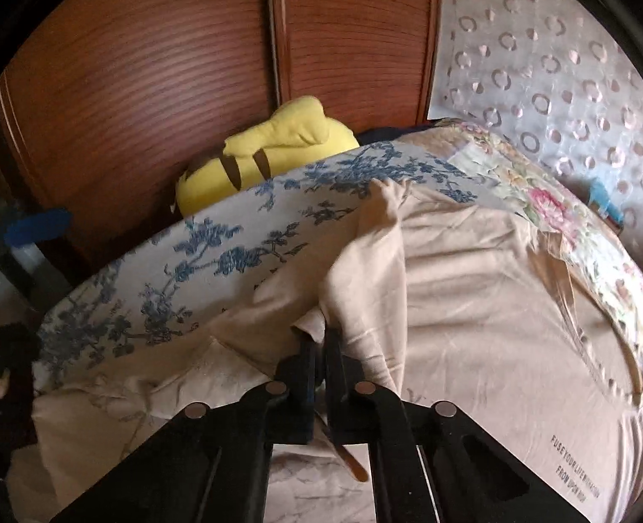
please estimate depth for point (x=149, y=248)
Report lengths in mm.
186 mm
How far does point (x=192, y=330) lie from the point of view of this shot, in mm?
141 mm
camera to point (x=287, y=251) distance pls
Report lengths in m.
0.178 m
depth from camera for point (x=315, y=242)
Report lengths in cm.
17.3 cm
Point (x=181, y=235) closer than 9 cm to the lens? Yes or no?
no
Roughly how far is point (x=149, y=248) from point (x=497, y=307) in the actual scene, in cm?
26.6 cm
